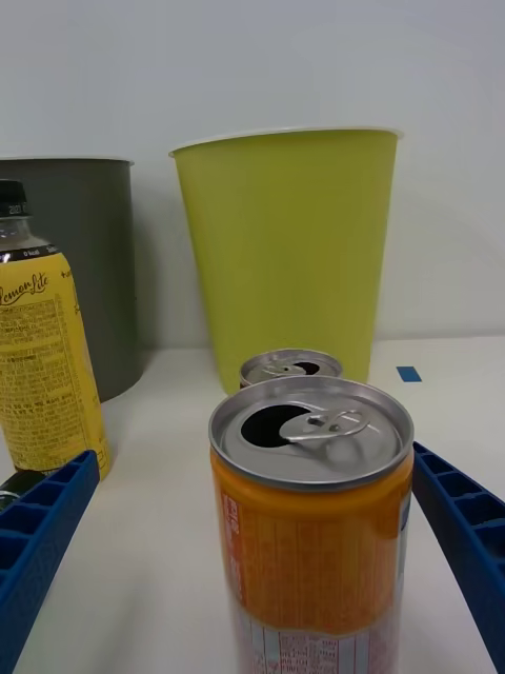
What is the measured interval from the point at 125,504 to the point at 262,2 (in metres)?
0.47

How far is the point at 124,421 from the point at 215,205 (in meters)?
0.21

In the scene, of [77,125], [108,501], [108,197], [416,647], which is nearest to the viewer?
[416,647]

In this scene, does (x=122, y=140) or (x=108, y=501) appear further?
(x=122, y=140)

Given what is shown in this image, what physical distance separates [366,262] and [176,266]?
251 millimetres

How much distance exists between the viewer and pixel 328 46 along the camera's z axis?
0.41 meters

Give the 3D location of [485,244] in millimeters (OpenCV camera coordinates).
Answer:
(273, -108, 477)

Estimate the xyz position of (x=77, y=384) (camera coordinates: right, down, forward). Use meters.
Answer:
(-0.113, 0.031, 0.268)

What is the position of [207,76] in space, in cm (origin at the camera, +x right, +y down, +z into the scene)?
(-4.5, -27.4, 42.8)

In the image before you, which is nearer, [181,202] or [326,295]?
[326,295]

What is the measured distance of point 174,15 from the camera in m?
0.41

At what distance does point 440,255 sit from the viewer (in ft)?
1.59

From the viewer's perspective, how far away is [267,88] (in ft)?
1.41

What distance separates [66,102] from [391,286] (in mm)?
425

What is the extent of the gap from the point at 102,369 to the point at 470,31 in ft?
1.60

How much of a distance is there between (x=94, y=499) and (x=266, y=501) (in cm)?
23.6

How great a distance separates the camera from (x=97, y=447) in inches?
11.41

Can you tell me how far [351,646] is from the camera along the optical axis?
10.1cm

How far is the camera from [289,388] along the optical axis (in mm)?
128

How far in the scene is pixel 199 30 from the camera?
0.41 metres

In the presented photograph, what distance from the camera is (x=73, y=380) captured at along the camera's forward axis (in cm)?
26.5

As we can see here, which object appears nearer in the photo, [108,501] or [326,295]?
[108,501]

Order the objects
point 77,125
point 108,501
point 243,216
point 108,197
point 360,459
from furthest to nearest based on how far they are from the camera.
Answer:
point 77,125
point 108,197
point 243,216
point 108,501
point 360,459
